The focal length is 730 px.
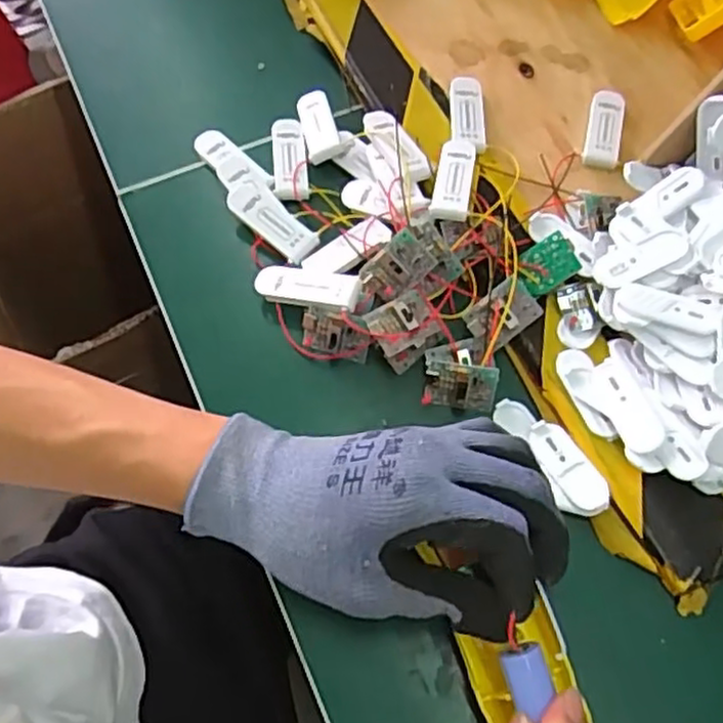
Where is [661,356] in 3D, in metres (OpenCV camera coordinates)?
(0.144, -0.002, 0.347)

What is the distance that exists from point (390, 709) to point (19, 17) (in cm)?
157.9

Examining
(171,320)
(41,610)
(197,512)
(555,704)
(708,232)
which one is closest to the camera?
(555,704)

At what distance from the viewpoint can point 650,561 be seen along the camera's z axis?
34.0cm

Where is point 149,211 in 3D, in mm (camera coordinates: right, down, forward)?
(-128, -91, 441)

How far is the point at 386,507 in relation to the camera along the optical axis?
28.6 centimetres

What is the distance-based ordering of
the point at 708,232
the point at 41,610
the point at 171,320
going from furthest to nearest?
1. the point at 41,610
2. the point at 171,320
3. the point at 708,232

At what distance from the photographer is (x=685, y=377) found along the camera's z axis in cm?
34.3

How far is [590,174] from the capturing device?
0.416m

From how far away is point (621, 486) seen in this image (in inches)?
13.70

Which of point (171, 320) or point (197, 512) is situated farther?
point (171, 320)

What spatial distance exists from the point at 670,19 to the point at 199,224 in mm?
326

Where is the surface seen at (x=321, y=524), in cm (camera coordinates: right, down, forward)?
(-1.6, 6.5, 29.8)

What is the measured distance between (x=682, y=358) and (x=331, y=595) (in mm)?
195

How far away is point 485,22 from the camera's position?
18.20 inches

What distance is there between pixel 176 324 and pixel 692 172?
288mm

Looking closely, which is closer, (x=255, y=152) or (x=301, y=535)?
(x=301, y=535)

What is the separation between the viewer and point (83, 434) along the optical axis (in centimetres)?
33.5

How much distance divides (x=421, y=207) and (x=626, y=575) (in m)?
0.215

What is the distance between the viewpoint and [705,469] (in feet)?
1.079

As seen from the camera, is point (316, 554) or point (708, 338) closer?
point (316, 554)

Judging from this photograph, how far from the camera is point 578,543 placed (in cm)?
34.7

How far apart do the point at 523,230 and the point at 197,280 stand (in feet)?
0.616
